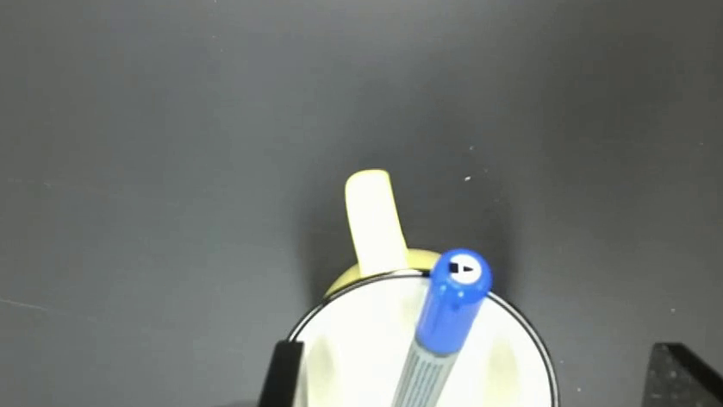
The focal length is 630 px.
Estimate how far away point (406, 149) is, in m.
0.276
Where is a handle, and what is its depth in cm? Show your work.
Location: (375, 219)
Opposite edges: (348, 226), (398, 217)
Apparent size = sqrt((398 - 348)**2 + (226 - 217)**2) = 51 px
Physical size ~ 1.7 cm
Distance from the camera = focal length * physical size / apparent size = 630 * 1.7 / 51 = 21.0 cm
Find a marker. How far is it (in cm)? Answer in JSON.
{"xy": [430, 353], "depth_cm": 19.5}
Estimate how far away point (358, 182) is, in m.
0.221
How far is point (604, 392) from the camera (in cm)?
29.6
